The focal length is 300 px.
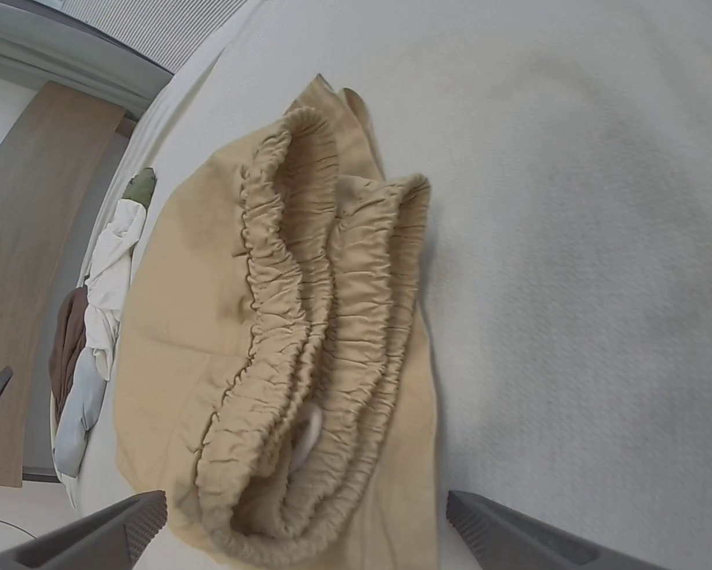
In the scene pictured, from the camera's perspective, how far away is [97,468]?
0.27 metres

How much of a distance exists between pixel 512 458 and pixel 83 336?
1.987 ft

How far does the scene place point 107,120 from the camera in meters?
0.96

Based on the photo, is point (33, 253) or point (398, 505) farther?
point (33, 253)

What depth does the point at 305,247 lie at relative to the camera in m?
0.11

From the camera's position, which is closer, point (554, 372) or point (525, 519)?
point (525, 519)

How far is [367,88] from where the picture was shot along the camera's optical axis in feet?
0.61

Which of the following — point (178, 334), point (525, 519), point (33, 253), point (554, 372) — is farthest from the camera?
point (33, 253)

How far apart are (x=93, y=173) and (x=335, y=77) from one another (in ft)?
3.95

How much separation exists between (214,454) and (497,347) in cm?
9.8

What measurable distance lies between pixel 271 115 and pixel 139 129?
1.13 meters

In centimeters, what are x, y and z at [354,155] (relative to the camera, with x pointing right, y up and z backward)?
(0.1, 6.7, -15.5)

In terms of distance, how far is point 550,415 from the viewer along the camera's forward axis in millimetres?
79

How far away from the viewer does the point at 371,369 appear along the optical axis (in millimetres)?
100

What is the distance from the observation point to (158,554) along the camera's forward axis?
14.9 centimetres

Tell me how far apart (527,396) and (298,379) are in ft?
0.24

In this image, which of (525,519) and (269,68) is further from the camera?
(269,68)

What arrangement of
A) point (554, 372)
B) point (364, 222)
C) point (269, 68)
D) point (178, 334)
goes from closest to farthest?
1. point (554, 372)
2. point (364, 222)
3. point (178, 334)
4. point (269, 68)

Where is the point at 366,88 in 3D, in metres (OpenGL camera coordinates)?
(0.010, 0.128, -0.185)

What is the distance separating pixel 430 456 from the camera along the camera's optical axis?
3.54 inches

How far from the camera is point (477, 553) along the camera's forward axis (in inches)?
2.43

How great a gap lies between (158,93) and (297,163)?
56.03 inches

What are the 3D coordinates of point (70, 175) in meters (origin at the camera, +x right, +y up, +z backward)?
(-1.005, 0.463, -0.800)
